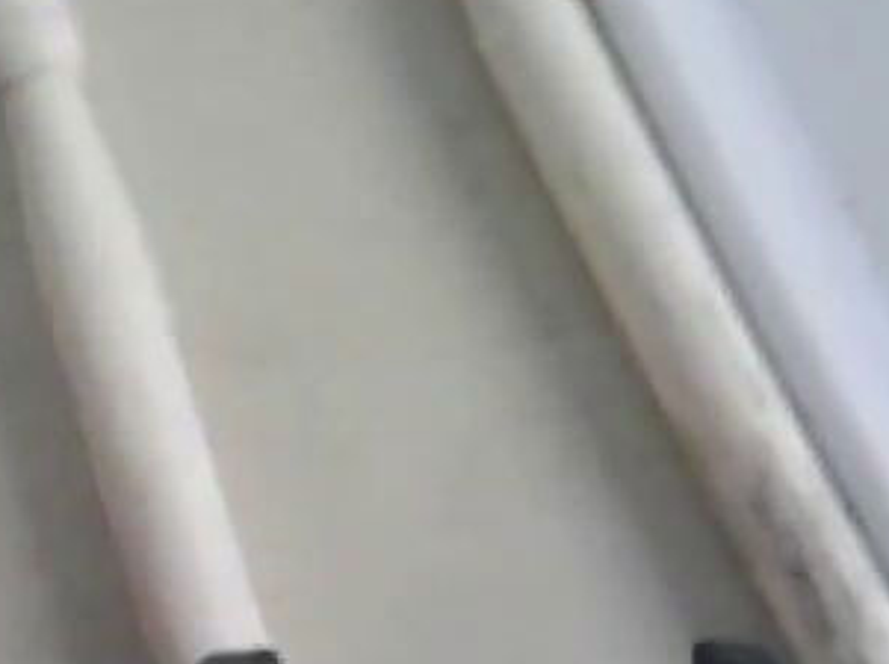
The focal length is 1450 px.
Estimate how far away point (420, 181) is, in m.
0.191
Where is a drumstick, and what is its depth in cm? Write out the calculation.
Pixel: (822, 585)
Edge pixels: (645, 370), (741, 319)
Size in the image = sqrt((741 - 645)^2 + (370 - 319)^2) = 109 px
Actual size ≈ 1.4 cm
Distance from the camera = focal length * actual size / size in the image = 1450 * 1.4 / 109 = 18.6 cm
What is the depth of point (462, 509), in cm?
18.4
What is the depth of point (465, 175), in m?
0.192
